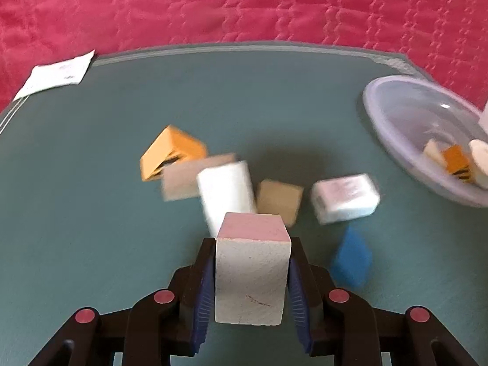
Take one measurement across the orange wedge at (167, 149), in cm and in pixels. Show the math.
Real size ≈ 5.4 cm
Edges: (139, 163), (194, 137)
Size in the image = √((194 − 139)² + (163 − 137)²) = 61 px
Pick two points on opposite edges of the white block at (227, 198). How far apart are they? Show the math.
Real size ≈ 3.4 cm
Edges: (201, 204), (253, 193)
Size in the image = √((253 − 201)² + (204 − 193)²) = 53 px
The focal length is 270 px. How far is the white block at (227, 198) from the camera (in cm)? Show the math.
Distance from the camera = focal length × real size / size in the image = 270 × 3.4 / 53 = 17.3 cm
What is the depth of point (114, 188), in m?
0.206
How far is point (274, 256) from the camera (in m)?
0.104
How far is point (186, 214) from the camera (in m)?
0.193
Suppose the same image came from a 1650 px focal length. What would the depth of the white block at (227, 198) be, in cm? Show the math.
Distance from the camera = focal length × real size / size in the image = 1650 × 3.4 / 53 = 105.8 cm
